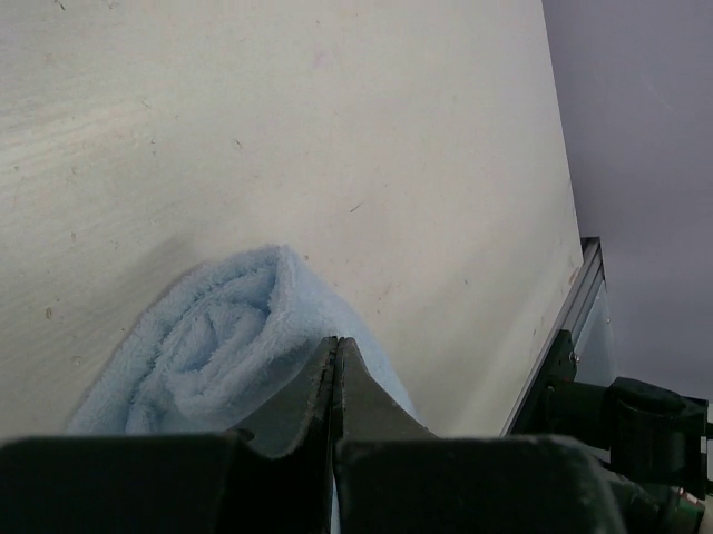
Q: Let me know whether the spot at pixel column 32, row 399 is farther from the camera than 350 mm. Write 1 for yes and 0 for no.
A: 0
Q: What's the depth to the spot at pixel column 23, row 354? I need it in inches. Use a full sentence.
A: From where the picture was taken, the spot at pixel column 23, row 354 is about 5.4 in away.
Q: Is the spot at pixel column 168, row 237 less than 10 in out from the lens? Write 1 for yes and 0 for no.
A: 1
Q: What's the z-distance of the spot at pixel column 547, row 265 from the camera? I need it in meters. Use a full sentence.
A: The distance from the camera to the spot at pixel column 547, row 265 is 0.504 m.
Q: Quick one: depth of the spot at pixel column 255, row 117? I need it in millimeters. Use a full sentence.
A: Looking through the camera, the spot at pixel column 255, row 117 is about 203 mm away.
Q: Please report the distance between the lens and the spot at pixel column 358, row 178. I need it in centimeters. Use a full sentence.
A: The z-distance from the camera to the spot at pixel column 358, row 178 is 25.7 cm.
